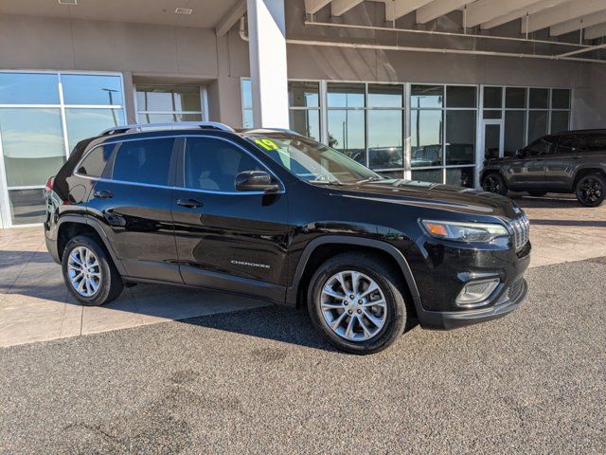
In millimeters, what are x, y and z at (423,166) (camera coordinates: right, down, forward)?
(3997, -2022, 15320)

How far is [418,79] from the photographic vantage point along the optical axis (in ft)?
48.0

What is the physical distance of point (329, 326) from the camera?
3.71m

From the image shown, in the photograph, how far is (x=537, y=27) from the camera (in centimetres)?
1447

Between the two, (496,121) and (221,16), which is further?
(496,121)

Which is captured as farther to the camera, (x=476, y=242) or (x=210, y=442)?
(x=476, y=242)

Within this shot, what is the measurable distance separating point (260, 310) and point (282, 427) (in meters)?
2.07

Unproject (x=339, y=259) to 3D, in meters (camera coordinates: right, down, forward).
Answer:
(0.28, 0.25, 3.61)

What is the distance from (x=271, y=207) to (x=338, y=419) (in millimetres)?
1746

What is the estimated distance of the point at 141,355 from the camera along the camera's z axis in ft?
12.5

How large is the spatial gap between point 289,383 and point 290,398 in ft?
0.65

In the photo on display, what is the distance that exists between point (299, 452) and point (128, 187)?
3178 mm

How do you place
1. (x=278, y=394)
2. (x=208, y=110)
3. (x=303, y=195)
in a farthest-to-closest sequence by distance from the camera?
1. (x=208, y=110)
2. (x=303, y=195)
3. (x=278, y=394)

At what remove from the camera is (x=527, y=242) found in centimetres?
391

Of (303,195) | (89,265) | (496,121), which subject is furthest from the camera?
(496,121)

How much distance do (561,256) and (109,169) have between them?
20.3 feet

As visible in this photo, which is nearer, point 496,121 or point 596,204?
point 596,204

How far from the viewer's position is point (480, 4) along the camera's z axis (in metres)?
13.3

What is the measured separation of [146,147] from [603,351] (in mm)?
4456

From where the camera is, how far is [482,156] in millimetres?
16406

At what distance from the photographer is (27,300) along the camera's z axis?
18.0 feet

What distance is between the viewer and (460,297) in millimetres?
3348

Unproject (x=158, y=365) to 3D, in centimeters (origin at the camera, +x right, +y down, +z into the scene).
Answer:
(-114, 108, 364)
